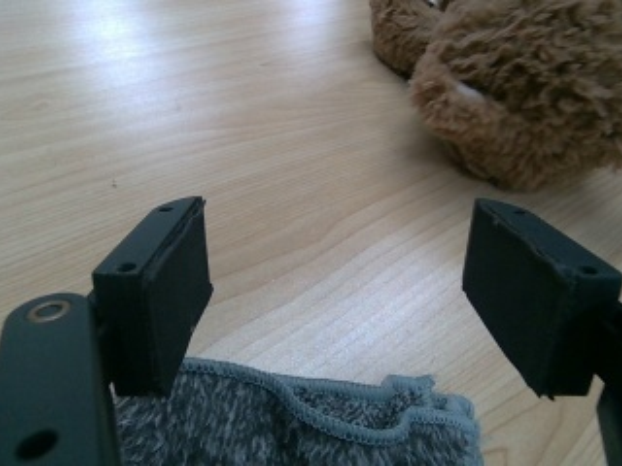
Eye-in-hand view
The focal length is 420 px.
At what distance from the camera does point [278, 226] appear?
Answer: Roughly 0.227 m
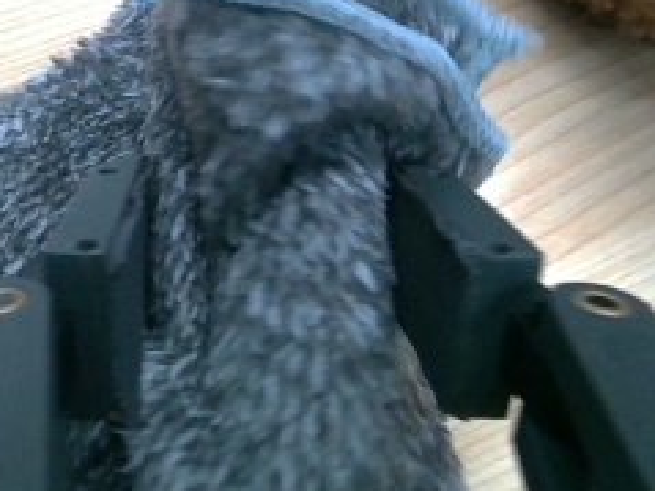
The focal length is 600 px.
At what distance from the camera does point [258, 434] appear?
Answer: Roughly 0.078 m
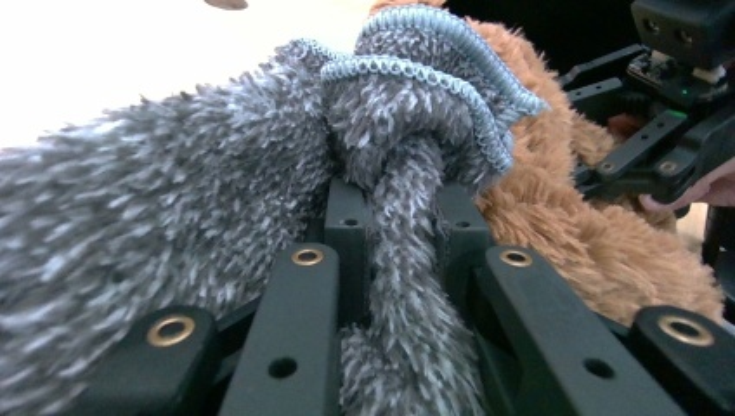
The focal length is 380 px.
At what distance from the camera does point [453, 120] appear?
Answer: Roughly 0.100 m
